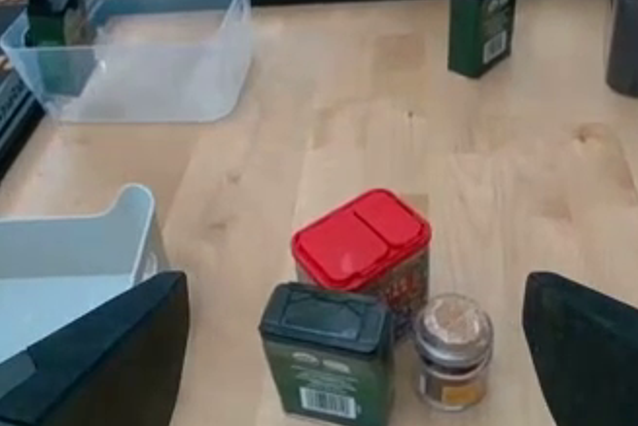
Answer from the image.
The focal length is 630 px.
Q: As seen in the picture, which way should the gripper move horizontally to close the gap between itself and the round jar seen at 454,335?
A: Right.
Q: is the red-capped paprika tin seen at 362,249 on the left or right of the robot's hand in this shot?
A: Right.
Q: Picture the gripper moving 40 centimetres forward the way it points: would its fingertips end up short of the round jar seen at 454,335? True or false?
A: False.
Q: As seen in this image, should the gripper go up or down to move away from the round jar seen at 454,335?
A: Up.
